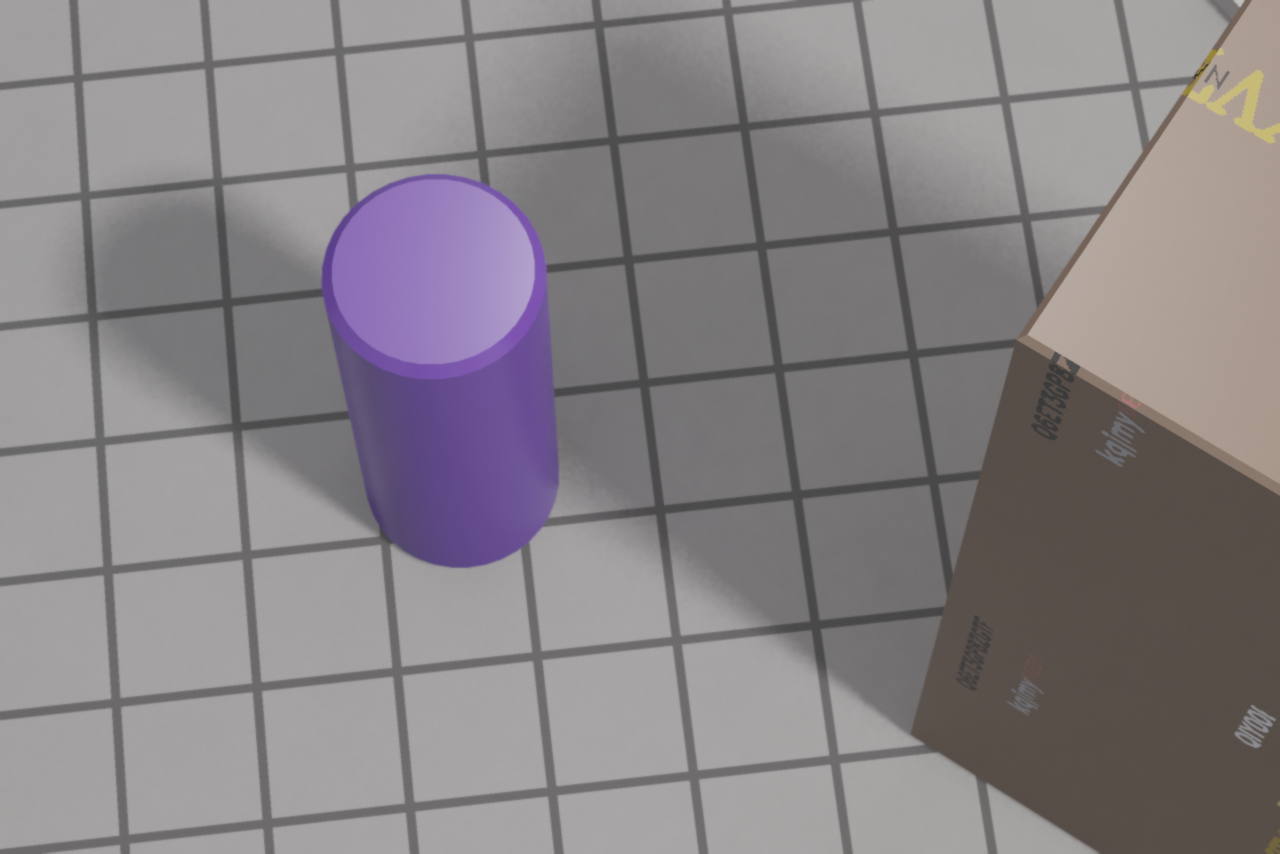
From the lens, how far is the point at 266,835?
48.6cm

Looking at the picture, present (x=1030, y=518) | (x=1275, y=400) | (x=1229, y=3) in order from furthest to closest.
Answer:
(x=1229, y=3) → (x=1030, y=518) → (x=1275, y=400)

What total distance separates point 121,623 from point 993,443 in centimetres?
17.0

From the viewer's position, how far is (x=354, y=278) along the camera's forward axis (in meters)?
0.434

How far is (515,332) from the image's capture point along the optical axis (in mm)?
432

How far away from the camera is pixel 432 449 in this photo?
454 millimetres

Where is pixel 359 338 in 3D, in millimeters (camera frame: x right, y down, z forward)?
(-36, -12, 431)

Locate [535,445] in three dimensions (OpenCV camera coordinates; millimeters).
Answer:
(-15, 3, 471)

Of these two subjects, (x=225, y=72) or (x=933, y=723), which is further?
(x=225, y=72)

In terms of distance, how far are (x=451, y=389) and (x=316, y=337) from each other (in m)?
0.085

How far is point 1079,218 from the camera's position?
52.3 centimetres

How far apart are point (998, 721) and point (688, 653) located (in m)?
0.055

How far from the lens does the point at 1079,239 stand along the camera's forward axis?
522 mm

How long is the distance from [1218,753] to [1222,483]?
0.256ft

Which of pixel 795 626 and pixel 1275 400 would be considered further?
pixel 795 626

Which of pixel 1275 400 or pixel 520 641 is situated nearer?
pixel 1275 400

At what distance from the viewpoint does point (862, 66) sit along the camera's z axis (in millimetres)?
533

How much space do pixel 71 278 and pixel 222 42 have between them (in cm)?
4.7

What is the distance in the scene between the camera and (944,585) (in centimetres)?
50.1

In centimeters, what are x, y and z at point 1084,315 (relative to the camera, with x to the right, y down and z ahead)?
(4.7, -1.2, 35.3)

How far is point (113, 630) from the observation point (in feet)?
1.634

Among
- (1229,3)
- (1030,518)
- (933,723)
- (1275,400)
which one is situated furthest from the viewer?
(1229,3)
